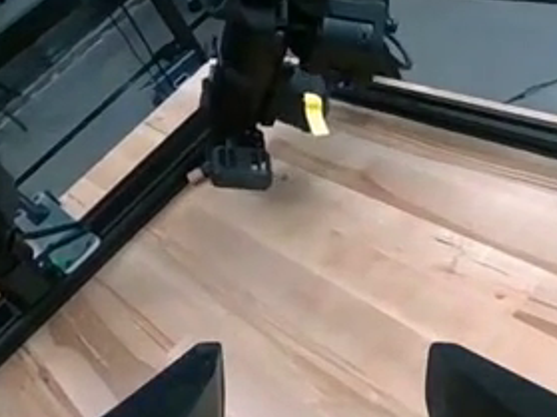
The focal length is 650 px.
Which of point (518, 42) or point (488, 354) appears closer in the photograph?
point (488, 354)

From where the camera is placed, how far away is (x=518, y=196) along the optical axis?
51.0 cm

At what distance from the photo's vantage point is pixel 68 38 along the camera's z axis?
3480 millimetres

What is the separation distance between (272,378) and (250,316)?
0.070m

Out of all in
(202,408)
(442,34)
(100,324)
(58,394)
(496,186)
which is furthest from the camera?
(442,34)

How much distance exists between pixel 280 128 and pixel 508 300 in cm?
35.5

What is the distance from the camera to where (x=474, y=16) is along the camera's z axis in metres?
2.307

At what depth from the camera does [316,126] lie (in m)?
0.635

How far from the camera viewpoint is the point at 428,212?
540 mm

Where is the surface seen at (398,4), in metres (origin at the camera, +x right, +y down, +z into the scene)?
(0.468, -0.790, 2.596)

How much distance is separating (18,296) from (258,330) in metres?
0.285

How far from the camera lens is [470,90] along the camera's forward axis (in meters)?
2.030

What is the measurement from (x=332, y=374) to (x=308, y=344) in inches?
1.46

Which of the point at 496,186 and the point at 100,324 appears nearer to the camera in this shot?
the point at 496,186

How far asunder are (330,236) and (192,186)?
0.213 m

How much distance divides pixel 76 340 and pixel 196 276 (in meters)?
0.138

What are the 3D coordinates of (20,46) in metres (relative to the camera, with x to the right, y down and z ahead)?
(-0.403, -0.251, 1.030)

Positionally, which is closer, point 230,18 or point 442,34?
point 230,18

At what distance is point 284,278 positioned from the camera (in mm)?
563

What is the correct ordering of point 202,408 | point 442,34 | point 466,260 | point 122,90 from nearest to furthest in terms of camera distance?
point 202,408, point 466,260, point 442,34, point 122,90

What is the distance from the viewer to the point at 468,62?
7.006 ft

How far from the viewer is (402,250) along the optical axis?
526 millimetres

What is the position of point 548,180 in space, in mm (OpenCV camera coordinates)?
(210, -21, 507)
